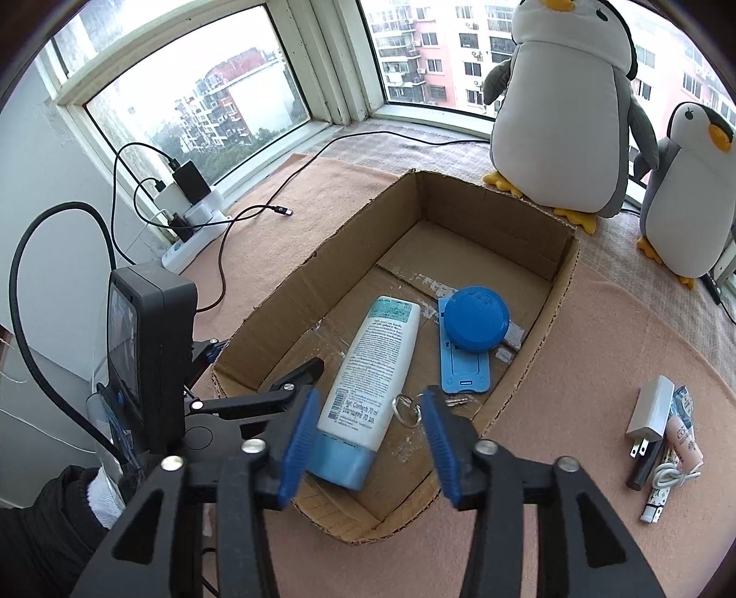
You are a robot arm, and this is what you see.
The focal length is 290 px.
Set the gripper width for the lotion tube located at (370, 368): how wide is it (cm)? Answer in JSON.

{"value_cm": 4.4}

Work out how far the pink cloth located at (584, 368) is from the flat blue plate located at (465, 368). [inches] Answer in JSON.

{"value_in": 4.2}

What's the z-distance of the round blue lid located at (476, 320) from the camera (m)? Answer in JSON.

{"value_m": 0.193}

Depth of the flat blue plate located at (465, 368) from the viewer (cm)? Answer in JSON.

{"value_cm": 19.8}

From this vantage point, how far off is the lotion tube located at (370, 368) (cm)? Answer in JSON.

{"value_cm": 18.7}

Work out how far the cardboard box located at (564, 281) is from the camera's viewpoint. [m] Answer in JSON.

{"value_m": 0.164}

